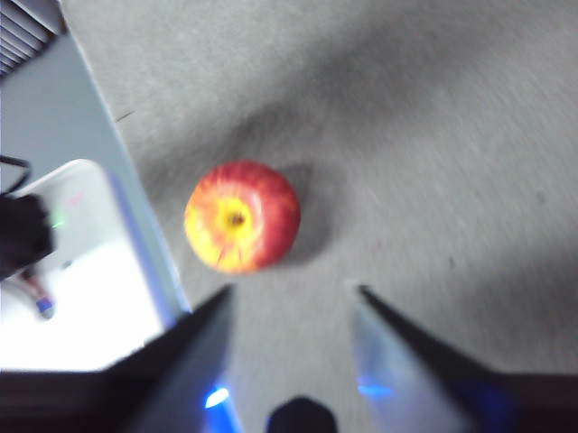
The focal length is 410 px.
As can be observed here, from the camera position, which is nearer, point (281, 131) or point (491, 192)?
point (491, 192)

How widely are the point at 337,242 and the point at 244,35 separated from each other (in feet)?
0.646

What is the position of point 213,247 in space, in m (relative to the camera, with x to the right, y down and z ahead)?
(-0.052, 0.021, 0.256)

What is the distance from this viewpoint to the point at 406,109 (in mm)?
306

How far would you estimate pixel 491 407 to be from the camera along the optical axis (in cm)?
8.6

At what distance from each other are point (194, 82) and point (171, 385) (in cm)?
31.7

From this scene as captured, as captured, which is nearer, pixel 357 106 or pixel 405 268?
pixel 405 268

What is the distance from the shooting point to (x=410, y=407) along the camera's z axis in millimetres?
93

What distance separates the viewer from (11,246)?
31.2cm

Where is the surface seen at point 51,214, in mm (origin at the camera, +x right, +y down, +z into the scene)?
(-211, -1, 352)

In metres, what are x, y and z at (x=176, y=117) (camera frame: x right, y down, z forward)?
(-0.103, -0.084, 0.350)

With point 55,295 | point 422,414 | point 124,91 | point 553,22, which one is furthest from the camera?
point 124,91

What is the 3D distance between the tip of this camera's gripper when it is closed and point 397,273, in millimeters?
168

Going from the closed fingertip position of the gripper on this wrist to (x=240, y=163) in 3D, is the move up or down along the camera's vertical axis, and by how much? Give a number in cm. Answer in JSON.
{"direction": "up", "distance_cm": 5.9}

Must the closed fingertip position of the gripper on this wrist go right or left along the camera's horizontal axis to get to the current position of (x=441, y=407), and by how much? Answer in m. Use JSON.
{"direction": "right", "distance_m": 0.030}

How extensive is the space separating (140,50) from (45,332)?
255 mm

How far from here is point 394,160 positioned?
30.1cm

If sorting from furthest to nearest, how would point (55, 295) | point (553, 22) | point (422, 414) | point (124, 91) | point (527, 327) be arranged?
point (124, 91) > point (55, 295) > point (553, 22) > point (527, 327) > point (422, 414)

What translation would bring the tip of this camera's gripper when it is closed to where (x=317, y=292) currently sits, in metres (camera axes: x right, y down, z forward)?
(0.015, 0.031, 0.162)

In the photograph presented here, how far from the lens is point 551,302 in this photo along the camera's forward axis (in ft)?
0.858

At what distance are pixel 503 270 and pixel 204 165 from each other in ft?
0.772

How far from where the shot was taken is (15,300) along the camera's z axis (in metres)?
0.336

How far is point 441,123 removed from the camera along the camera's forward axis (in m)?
0.298

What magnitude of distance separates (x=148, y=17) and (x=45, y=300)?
0.265 m

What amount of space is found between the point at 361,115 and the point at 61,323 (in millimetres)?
290

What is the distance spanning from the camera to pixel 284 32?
343mm

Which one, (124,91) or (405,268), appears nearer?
(405,268)
